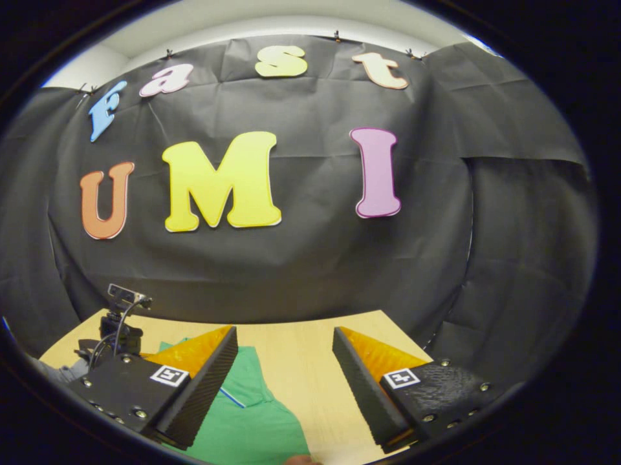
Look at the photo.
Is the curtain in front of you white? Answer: No, the curtain is black.
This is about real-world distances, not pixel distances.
Work out how far pixel (224,87) is from pixel (422,219). Roughly is fine. Answer: 34 in
If you measured from the camera, would pixel (276,256) or the table at (305,361) be closer? Answer: The table at (305,361)
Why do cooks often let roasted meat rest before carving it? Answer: Resting helps the meat hold on to its juices when it is cut.
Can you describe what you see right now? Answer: I see my two gripper fingers over a light wooden table with a green cloth on it, and a black curtain behind it decorated with colourful letters spelling "Fast UMI".
Can you measure pixel (259,162) to pixel (418,195)? Roughly is fine. Answer: 20 in
How far is pixel (182,232) away from the table at (305,361)? Roughly is fine. Answer: 20 in
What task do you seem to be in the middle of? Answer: I seem to be about to handle or fold a green piece of cloth lying on the table.
